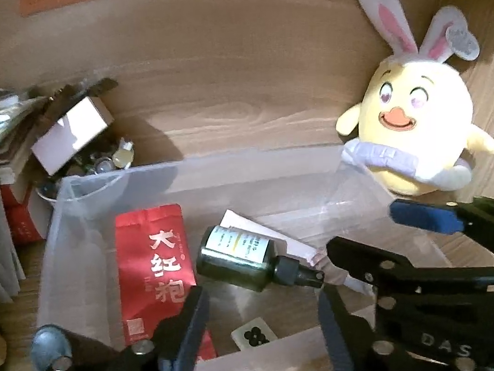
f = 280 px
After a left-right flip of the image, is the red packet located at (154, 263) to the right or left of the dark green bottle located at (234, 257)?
Right.
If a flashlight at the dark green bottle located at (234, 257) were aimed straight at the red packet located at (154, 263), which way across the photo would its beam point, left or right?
Left.
